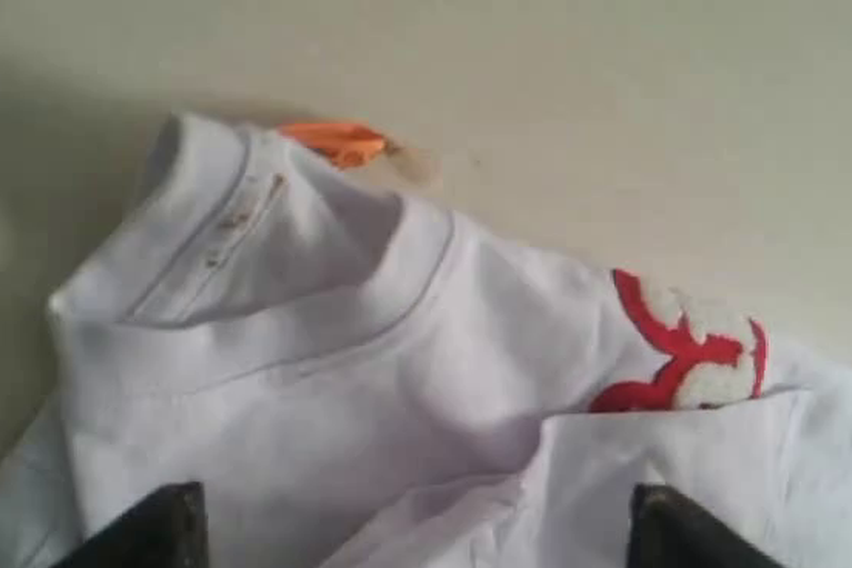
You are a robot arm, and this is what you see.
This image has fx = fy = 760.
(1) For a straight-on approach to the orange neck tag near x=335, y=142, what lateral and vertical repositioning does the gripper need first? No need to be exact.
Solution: Left: 3 centimetres, up: 5 centimetres.
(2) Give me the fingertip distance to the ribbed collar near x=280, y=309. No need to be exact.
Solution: 11 centimetres.
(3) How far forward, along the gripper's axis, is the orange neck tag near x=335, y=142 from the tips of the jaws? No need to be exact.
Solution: 14 centimetres.
